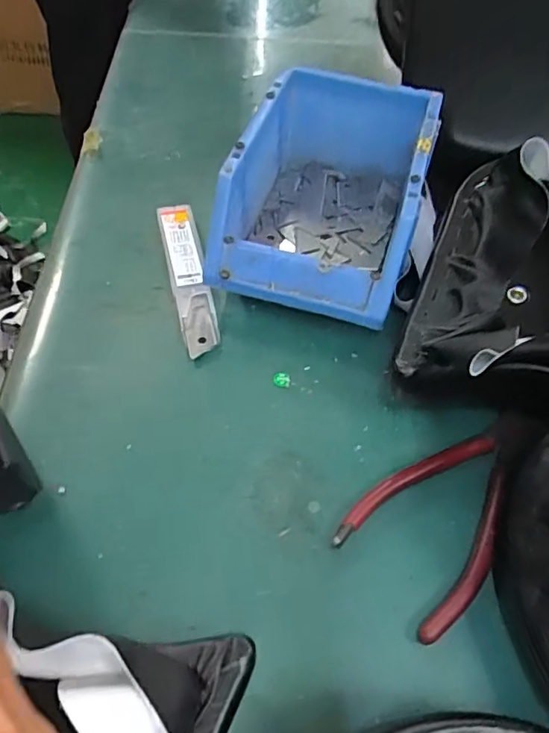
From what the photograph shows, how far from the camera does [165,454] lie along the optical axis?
31.9 cm

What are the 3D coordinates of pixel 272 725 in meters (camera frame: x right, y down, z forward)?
(-0.001, 0.154, 0.245)

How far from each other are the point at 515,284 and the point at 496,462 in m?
0.102

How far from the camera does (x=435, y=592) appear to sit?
28.0 cm

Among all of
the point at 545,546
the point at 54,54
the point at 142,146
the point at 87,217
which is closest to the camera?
the point at 545,546

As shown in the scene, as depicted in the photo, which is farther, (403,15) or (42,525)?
(403,15)

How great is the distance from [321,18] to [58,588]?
61.4cm

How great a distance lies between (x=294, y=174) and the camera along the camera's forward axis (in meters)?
0.454

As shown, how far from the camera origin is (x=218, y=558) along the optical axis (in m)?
0.285

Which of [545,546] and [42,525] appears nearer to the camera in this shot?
[545,546]

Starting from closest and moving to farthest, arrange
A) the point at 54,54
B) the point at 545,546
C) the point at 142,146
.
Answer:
the point at 545,546 < the point at 142,146 < the point at 54,54

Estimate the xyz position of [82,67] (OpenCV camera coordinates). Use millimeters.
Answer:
(-296, -461, 879)

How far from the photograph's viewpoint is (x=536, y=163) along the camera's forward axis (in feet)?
1.090

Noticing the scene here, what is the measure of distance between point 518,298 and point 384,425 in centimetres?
10.5

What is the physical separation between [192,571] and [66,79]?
0.905 meters

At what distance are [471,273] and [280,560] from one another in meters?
0.187

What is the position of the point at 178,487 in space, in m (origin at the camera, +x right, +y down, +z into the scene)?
(-0.052, 0.065, 0.308)

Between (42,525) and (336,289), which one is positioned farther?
(336,289)

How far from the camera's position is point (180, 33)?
560 mm

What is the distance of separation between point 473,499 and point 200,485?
149mm

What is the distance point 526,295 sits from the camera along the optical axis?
323mm

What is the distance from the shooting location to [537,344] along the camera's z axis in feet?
0.885

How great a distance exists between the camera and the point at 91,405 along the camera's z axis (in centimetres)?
33.3
